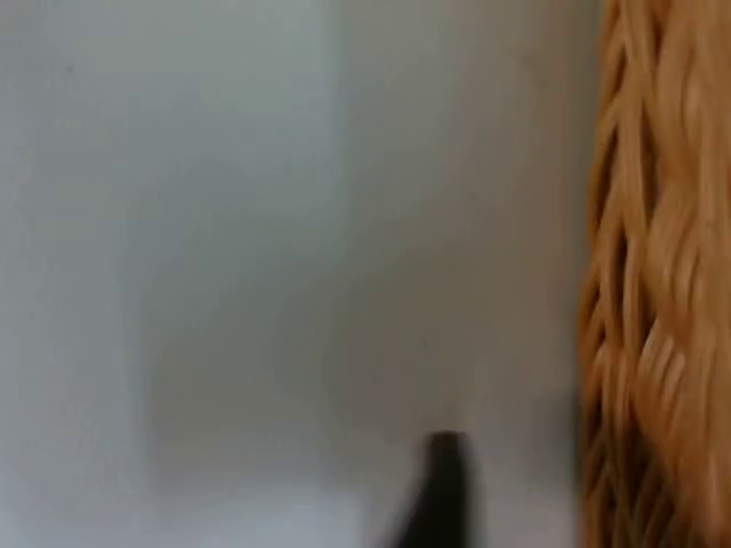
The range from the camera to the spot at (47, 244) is 10 centimetres.
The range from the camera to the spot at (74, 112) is 10 centimetres.
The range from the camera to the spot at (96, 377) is 11 centimetres.
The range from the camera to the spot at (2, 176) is 10 centimetres.
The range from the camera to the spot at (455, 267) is 13 centimetres.
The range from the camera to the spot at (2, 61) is 10 centimetres.
